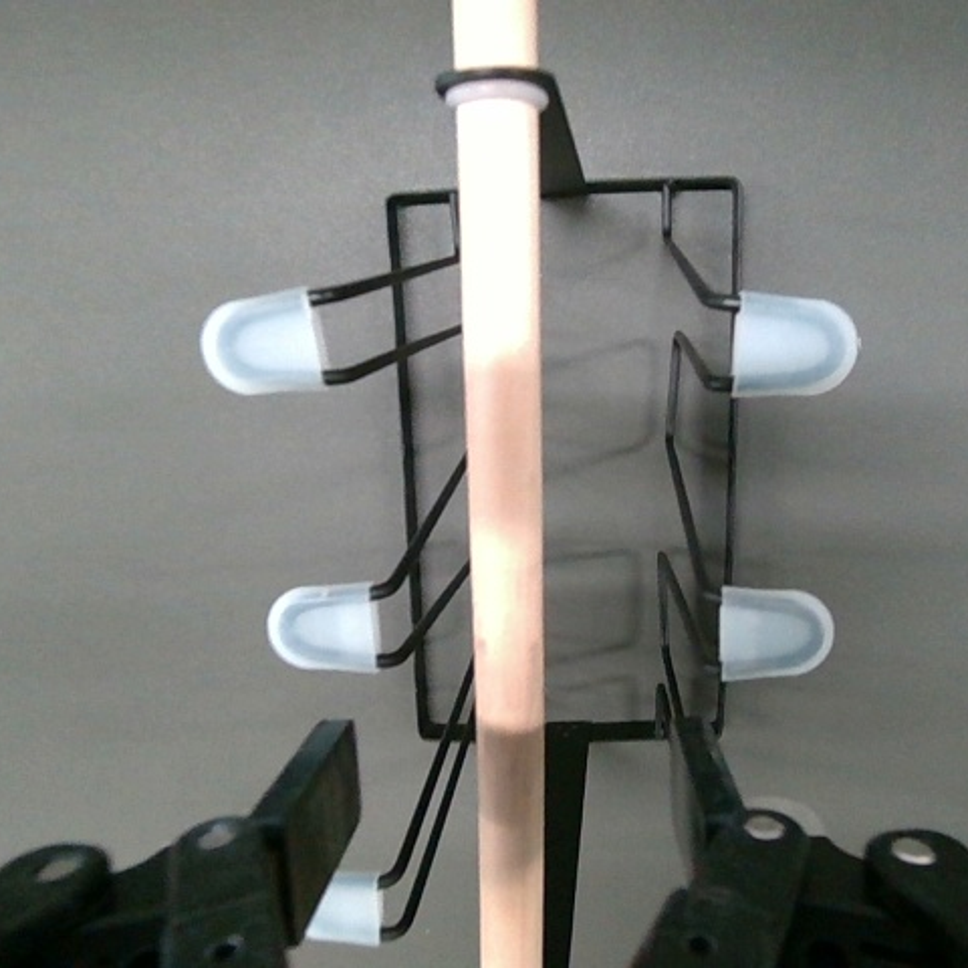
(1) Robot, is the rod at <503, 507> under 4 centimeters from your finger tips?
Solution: No
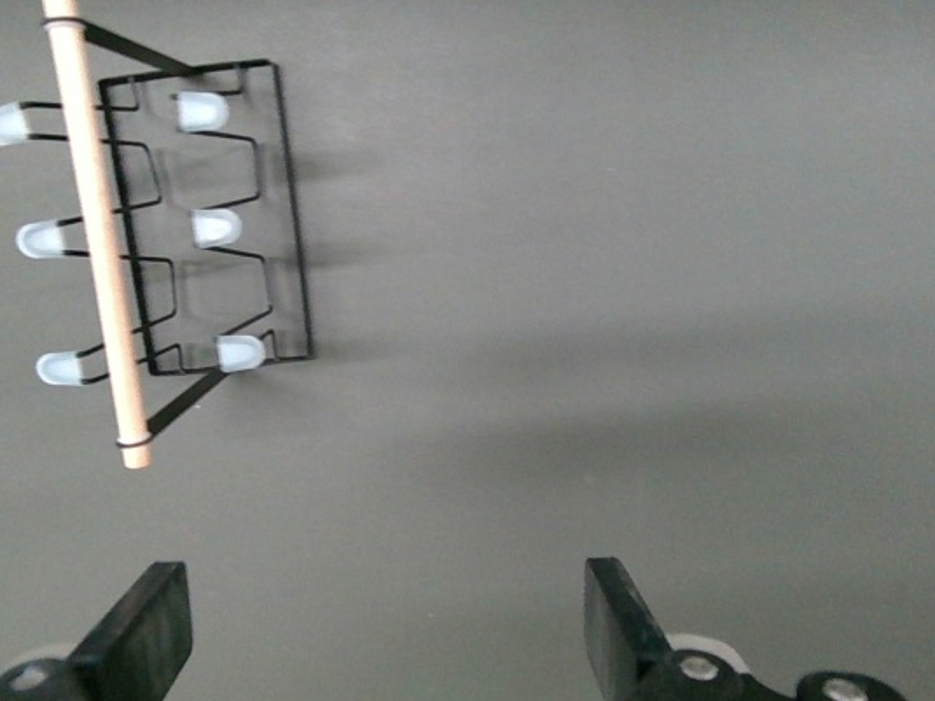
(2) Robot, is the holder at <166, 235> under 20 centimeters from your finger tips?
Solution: No
